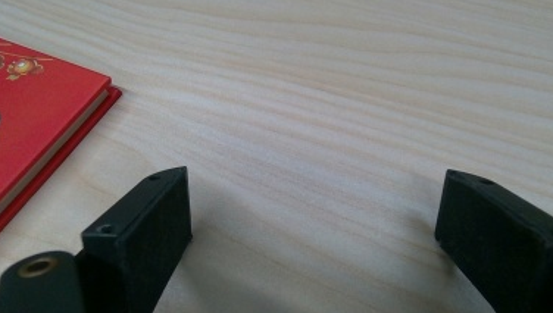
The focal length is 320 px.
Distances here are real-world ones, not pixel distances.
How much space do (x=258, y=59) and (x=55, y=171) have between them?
0.294 ft

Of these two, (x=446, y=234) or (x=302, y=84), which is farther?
(x=302, y=84)

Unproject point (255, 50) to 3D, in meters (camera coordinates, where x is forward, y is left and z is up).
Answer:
(0.144, 0.009, 0.047)

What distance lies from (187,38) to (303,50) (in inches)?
2.11

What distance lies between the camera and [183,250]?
0.10 meters

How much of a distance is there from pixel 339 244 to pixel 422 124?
0.196 ft

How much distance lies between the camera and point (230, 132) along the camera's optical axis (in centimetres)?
12.2

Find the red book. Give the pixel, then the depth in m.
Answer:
[22, 132], 0.107 m

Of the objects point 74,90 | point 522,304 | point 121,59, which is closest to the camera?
point 522,304

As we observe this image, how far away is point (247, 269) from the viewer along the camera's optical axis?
9.6 cm

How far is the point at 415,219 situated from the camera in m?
0.10

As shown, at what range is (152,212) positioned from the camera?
0.07m

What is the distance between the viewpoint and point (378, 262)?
0.10 meters

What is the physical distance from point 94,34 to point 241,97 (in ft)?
0.27

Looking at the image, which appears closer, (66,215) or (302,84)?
(66,215)

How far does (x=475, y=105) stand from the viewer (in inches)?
5.03

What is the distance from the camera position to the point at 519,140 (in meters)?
0.12

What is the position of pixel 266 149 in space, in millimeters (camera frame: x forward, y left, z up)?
(118, 3, 3)
